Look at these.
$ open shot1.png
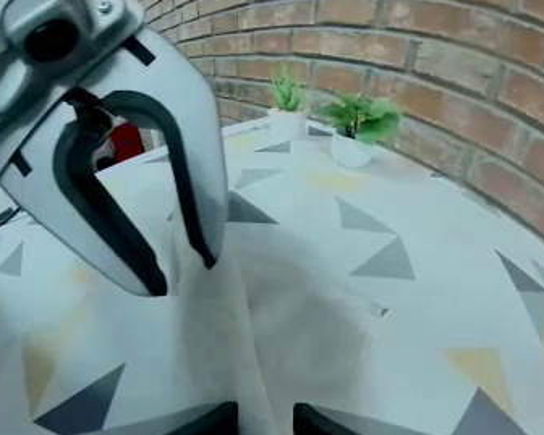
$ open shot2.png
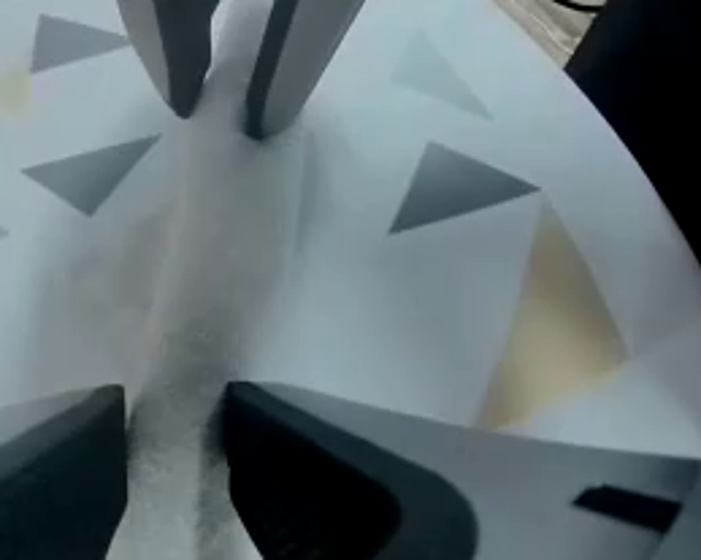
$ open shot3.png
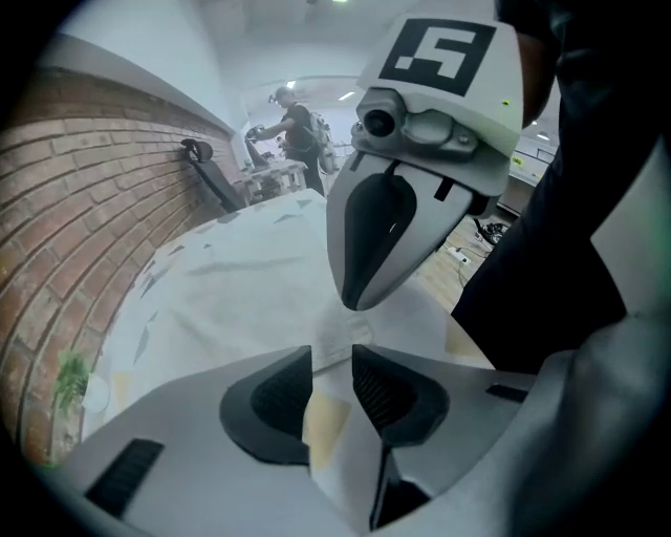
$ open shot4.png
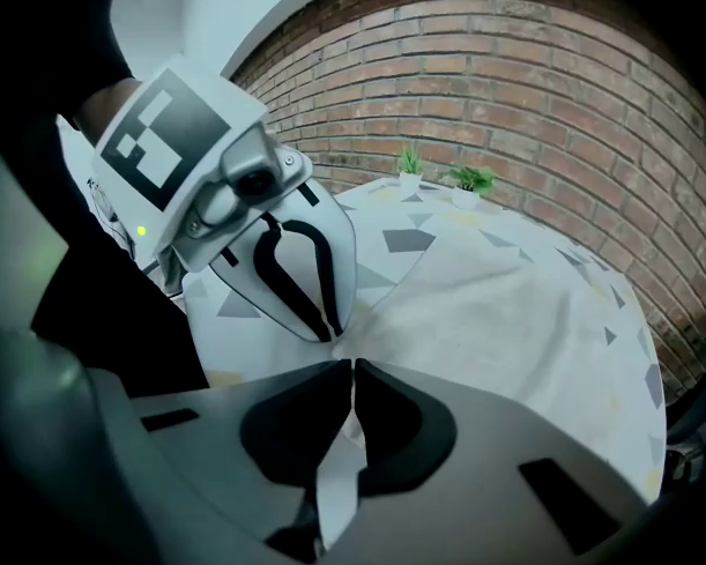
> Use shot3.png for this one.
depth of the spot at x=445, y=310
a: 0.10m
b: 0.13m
b
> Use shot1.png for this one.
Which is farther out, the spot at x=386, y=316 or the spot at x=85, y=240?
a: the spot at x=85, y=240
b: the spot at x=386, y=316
b
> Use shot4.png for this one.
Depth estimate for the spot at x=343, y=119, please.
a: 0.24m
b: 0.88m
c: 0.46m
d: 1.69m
c
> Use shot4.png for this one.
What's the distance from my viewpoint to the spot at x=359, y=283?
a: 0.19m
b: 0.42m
a
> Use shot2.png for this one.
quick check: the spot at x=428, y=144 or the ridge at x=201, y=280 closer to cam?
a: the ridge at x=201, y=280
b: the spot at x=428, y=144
a
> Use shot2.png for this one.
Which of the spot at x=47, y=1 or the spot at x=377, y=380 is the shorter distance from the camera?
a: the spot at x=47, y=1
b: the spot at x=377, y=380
b
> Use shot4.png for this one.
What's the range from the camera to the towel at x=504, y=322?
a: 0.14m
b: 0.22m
a
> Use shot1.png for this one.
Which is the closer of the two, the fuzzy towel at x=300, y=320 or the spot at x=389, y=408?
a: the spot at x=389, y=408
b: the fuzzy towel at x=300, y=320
a
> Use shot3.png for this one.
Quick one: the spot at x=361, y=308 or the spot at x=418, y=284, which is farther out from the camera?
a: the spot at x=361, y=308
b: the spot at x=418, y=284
b
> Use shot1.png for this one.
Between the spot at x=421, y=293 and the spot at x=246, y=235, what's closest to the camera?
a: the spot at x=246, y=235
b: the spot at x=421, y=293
b
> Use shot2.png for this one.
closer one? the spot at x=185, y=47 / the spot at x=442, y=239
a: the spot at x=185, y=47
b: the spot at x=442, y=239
a
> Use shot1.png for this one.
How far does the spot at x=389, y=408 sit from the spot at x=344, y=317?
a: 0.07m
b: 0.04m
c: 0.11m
a
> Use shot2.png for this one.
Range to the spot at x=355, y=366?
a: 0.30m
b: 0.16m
b
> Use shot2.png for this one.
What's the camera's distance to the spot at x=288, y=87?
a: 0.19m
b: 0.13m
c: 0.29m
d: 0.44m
b
